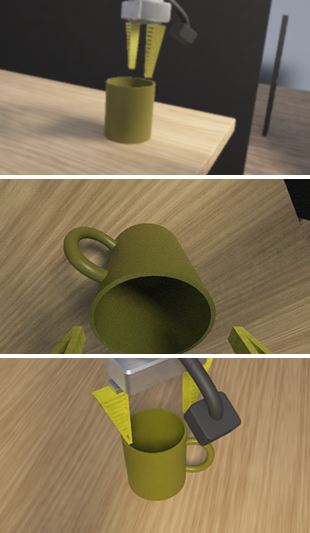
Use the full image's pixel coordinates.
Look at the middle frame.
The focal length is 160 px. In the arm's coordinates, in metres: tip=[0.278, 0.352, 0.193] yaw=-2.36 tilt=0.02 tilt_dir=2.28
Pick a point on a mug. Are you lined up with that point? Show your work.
Mug: at (144, 301)
Going straight down, the gripper lands at: (146, 249)
Gap right in the image ~ -0.003 m
Gap up in the image ~ -0.051 m
Image right, in the arm's axes = (cos(yaw), sin(yaw)) = (cos(-2.36), sin(-2.36)) = (-0.710, -0.704)
Image up, in the arm's axes = (-sin(yaw), cos(yaw)) = (0.704, -0.710)
Move = gap right * image right + gap up * image up = -0.003 * (-0.710, -0.704) + (-0.051) * (0.704, -0.710) = (-0.034, 0.038) m
Target = tip + move = (0.278, 0.352) + (-0.034, 0.038) = (0.244, 0.390) m
Distance to move = sqrt((-0.034)**2 + 0.038**2) = 0.051 m
Lined up (within 0.02 m)? 0.051 >= 0.02, so no
